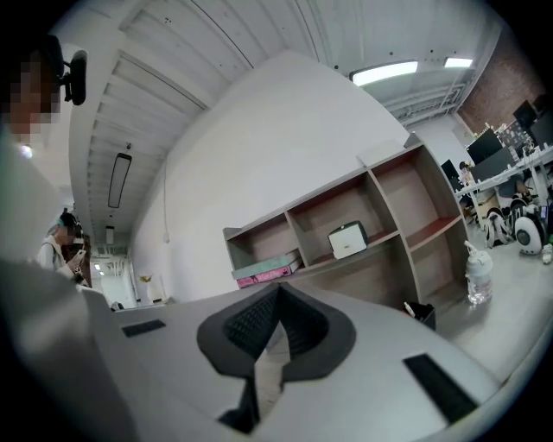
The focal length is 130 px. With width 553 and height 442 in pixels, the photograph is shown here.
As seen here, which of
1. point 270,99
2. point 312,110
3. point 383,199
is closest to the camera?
point 383,199

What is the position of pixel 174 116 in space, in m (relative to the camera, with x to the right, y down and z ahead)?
(-1.225, -1.212, 1.050)

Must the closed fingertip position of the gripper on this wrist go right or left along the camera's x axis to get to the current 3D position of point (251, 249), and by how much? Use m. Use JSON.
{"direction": "left", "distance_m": 0.129}

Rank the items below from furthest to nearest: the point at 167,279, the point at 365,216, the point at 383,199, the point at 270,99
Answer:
the point at 167,279
the point at 270,99
the point at 365,216
the point at 383,199

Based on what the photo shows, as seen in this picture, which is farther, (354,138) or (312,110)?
(312,110)

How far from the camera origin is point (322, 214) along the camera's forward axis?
518 mm

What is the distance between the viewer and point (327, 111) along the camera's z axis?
541 millimetres

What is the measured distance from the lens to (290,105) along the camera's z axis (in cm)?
63.5

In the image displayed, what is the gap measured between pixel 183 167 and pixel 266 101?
98.6cm

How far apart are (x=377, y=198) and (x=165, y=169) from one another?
7.049ft

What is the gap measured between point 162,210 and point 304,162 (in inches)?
64.49

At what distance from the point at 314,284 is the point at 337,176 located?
0.463 metres

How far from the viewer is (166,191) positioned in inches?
48.20

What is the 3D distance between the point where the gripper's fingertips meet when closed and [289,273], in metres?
0.309

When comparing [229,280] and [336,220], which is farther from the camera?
[229,280]

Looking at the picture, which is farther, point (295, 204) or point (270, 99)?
point (270, 99)

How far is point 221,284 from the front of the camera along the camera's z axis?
72.5cm

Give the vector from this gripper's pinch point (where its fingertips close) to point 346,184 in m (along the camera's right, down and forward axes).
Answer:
(0.235, -0.172, 0.299)

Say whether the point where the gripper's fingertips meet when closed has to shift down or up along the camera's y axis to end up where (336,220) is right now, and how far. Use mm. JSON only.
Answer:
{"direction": "up", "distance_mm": 48}

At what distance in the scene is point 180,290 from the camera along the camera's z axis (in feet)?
3.112

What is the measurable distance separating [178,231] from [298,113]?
129.0 cm

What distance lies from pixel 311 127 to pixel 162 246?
5.711 feet

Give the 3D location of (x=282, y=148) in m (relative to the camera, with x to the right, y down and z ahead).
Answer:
(0.022, -0.366, 0.628)

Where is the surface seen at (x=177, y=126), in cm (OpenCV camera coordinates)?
(-126.4, -116.3, 117.5)

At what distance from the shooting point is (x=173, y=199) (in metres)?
1.103

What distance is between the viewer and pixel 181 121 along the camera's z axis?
114.6 centimetres

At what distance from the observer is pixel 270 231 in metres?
0.609
